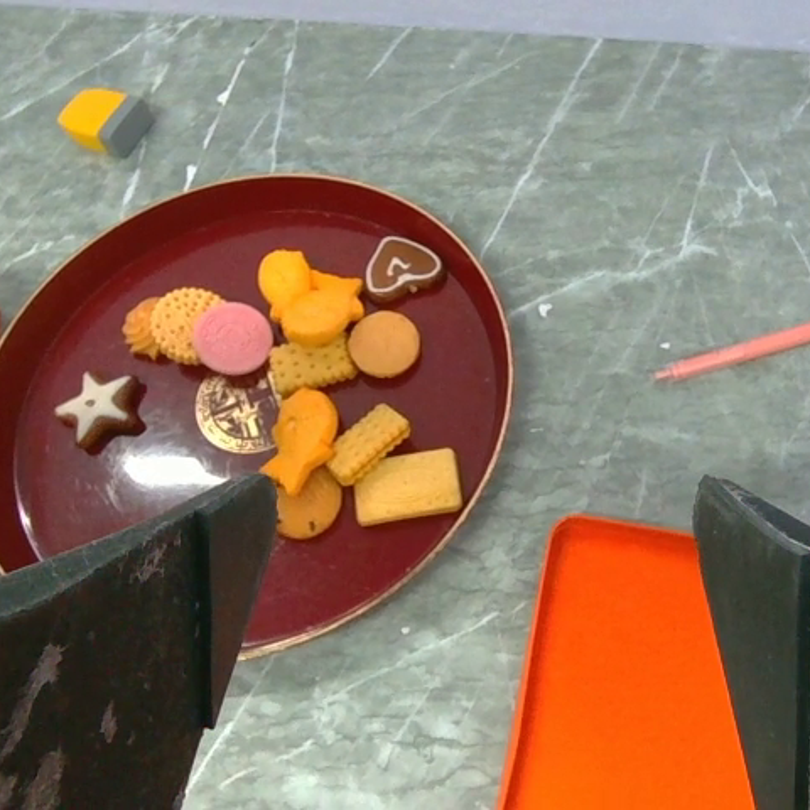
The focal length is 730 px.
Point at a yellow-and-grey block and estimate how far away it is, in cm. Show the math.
Pixel: (103, 120)
Endpoints: (70, 101), (143, 138)
Size in pixels = √((143 − 70)² + (138 − 101)²) = 82 px
Physical size ≈ 5.5 cm
Distance from the camera = focal length × physical size / size in pixels = 730 × 5.5 / 82 = 49.0 cm
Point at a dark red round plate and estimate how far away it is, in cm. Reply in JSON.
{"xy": [120, 508], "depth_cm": 40.0}
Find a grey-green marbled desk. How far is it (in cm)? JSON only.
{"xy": [728, 169], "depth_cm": 49.7}
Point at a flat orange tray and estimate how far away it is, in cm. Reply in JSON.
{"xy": [626, 675], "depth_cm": 35.4}
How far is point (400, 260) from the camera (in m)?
0.455
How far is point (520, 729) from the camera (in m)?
0.342
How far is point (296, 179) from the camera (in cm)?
47.5
